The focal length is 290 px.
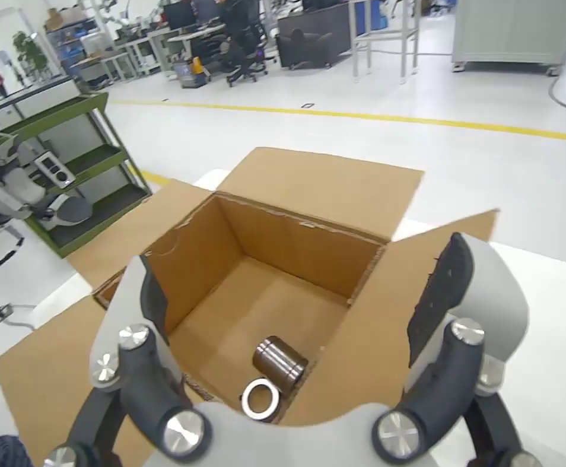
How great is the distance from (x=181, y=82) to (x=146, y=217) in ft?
17.273

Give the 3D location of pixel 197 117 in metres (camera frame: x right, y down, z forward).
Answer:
(-1.093, -1.435, 3.608)

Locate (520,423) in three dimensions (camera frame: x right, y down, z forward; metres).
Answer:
(0.267, 0.216, 0.280)

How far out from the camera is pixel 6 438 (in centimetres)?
58.3

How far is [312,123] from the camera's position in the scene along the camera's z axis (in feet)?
8.759

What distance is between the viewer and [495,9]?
7.672 ft

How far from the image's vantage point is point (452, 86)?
260.1 centimetres

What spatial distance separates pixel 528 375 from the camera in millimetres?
309

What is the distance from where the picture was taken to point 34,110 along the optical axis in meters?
1.576

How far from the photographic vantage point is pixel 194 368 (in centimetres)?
43.0

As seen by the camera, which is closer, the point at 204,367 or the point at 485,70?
the point at 204,367

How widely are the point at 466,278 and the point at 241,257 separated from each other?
51.5cm

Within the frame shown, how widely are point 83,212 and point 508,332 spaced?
21.58 inches

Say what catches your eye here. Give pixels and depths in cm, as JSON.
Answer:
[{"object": "grey cabinet", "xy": [511, 14], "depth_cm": 228.7}, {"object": "cardboard box", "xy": [296, 251], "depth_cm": 45.0}, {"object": "green metal rack", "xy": [99, 165], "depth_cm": 167.4}]

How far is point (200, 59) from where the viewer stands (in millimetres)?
4460

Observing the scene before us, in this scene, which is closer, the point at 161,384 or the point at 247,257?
the point at 161,384

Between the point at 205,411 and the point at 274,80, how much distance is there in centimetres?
457.0

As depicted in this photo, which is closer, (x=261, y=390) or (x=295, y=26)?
(x=261, y=390)
